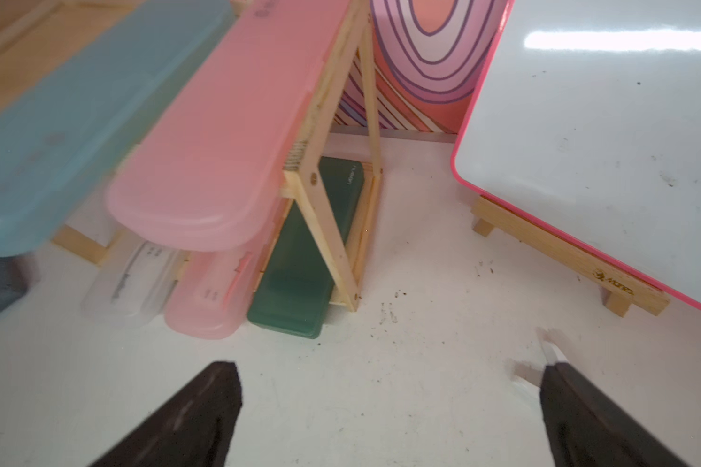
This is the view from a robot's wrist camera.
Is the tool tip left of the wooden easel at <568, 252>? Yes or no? Yes
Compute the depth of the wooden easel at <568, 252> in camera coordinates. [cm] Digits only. 31.6
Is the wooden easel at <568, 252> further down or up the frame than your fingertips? Up
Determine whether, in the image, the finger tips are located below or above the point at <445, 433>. Above
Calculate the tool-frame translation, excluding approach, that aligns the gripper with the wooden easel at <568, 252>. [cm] right: 17.2, down: 9.6
